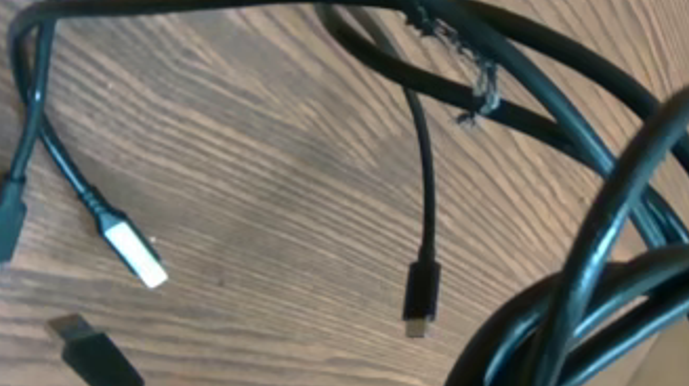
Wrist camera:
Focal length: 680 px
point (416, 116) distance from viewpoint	34 cm.
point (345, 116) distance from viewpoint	31 cm.
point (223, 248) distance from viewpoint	30 cm.
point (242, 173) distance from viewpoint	29 cm.
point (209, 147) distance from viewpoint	28 cm.
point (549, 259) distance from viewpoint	48 cm.
